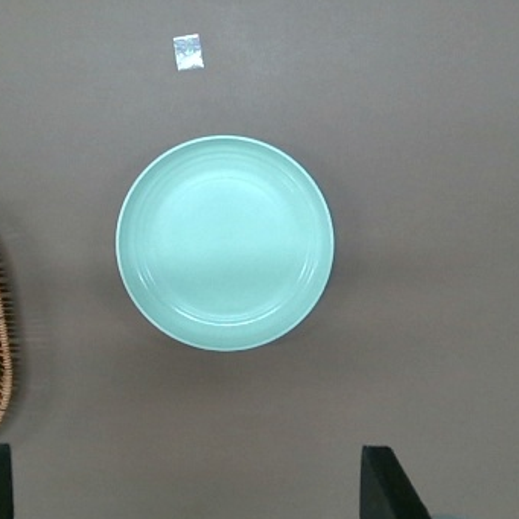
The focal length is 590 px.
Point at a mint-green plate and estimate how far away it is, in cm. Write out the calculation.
Location: (226, 221)
Edges: (117, 243), (332, 243)
Size in the image = 332 - 117 = 215 px
Actual size ≈ 19.5 cm
Depth = focal length * actual size / size in the image = 590 * 19.5 / 215 = 53.5 cm
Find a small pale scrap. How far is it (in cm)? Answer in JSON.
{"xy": [187, 54], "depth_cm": 53.3}
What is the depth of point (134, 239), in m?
0.544
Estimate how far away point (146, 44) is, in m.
0.533
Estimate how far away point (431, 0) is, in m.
0.522
